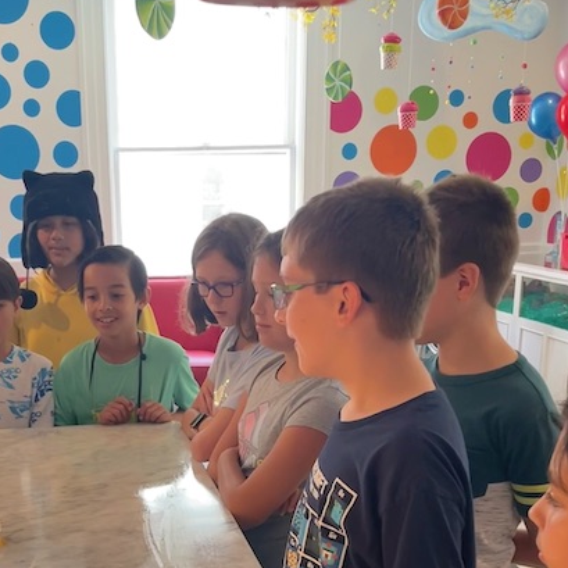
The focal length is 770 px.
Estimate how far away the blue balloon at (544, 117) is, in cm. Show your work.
Opposite edges: (546, 91), (547, 141)
Real size ≈ 29.2 cm
Apparent size = √((547 - 546)² + (141 - 91)²) = 50 px
Distance from the camera = focal length · real size / apparent size = 770 · 29.2 / 50 = 449.7 cm
